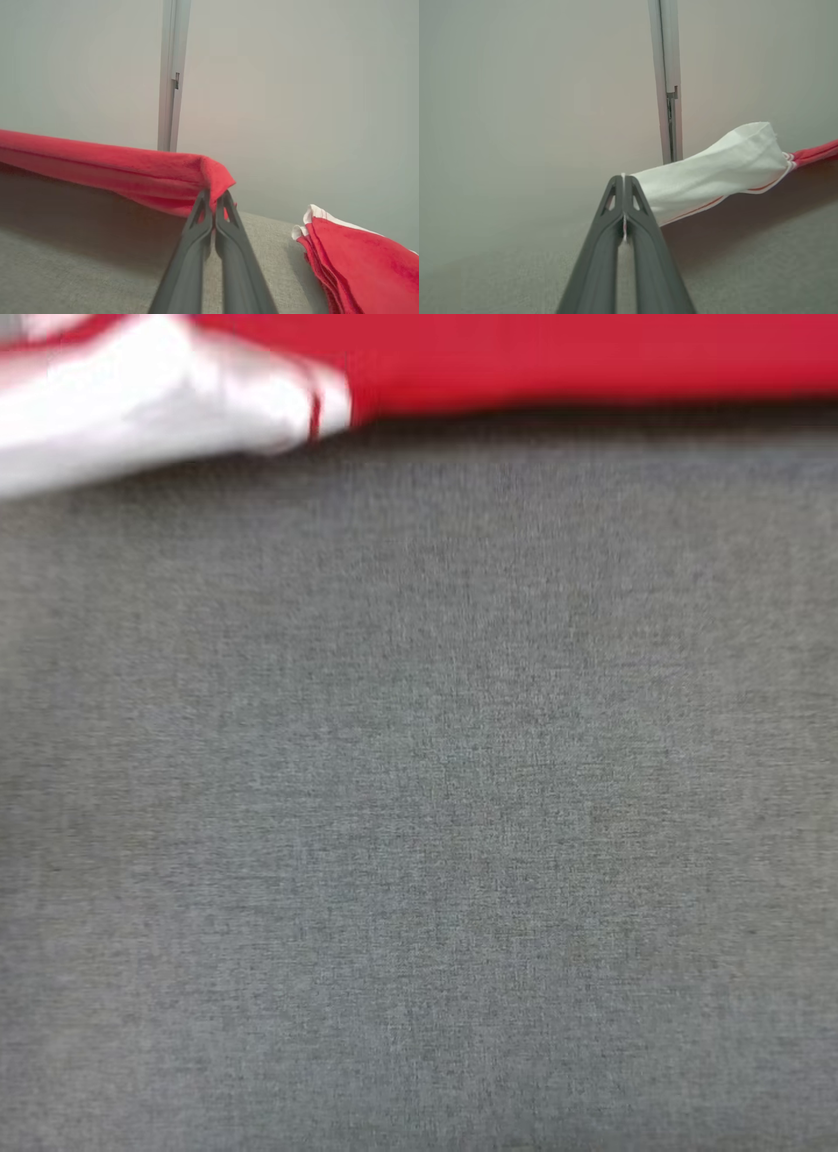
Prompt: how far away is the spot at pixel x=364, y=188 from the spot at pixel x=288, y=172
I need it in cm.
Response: 17.9 centimetres

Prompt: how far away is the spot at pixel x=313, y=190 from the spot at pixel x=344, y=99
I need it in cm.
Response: 21.5 centimetres

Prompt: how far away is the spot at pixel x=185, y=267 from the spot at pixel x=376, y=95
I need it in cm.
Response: 53.1 centimetres

